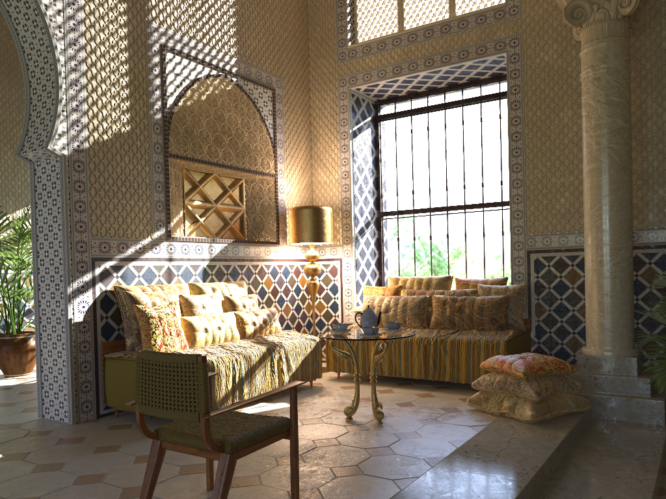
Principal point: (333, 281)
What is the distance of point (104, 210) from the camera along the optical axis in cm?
706

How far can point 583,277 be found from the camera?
27.2 feet

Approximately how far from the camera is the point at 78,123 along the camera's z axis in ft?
22.2

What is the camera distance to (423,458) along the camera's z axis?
5.17 m

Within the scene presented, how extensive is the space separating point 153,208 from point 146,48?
2.12 m

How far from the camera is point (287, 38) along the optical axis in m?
10.2

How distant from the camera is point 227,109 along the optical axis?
29.1 ft

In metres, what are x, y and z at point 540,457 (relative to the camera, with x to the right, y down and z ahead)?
(1.84, 1.57, 5.11)

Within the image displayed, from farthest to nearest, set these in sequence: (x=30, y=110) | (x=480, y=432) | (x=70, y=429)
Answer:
(x=30, y=110)
(x=70, y=429)
(x=480, y=432)

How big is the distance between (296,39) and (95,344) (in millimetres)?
6603

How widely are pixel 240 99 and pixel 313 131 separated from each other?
1953mm

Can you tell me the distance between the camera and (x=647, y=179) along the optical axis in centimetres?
780

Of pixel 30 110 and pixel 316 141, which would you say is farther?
pixel 316 141

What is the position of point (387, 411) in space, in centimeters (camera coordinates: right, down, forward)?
(66, 156, 692)

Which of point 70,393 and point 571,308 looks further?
point 571,308

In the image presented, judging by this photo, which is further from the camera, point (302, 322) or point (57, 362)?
point (302, 322)

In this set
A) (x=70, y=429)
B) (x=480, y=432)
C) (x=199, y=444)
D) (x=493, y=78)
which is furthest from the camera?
(x=493, y=78)

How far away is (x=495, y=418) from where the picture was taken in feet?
21.3

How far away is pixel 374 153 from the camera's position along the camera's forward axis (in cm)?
1110

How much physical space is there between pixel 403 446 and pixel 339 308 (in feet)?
16.9

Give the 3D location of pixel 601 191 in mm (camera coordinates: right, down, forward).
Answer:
(3397, -1142, 7274)

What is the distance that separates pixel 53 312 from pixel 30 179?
163cm

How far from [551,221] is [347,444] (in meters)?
4.88
